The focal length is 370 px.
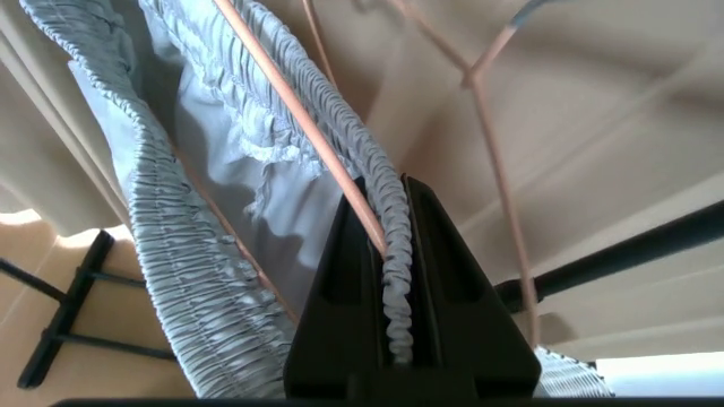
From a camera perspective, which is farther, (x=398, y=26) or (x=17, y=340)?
(x=17, y=340)

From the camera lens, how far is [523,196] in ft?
1.938

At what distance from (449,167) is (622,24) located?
269mm

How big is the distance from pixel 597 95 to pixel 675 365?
951 mm

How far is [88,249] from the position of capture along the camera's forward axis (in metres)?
0.999

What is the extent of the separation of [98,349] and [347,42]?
39.12 inches

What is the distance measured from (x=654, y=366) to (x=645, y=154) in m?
0.846

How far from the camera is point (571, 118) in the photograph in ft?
1.425

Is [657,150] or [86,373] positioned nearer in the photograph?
[657,150]

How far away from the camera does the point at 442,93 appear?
423mm

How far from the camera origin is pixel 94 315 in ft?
3.084

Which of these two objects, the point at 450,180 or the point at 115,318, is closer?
the point at 450,180

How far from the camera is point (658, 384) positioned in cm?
98.5

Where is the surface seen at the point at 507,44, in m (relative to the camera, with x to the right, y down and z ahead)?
(0.147, -0.159, 0.364)

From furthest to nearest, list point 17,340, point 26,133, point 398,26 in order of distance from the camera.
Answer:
point 17,340 > point 26,133 > point 398,26

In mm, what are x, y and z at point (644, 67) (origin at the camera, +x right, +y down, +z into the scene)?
(283, -137, 362)

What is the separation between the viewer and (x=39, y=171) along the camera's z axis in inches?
25.16

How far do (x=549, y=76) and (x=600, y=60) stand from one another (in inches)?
1.83

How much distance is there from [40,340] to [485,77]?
1.147 m

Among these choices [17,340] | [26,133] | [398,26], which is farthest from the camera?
[17,340]

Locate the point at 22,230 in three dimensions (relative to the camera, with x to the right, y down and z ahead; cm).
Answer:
(-91.1, 6.9, 97.6)

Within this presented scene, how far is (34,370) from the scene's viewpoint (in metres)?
0.861

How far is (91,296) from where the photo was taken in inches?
37.65
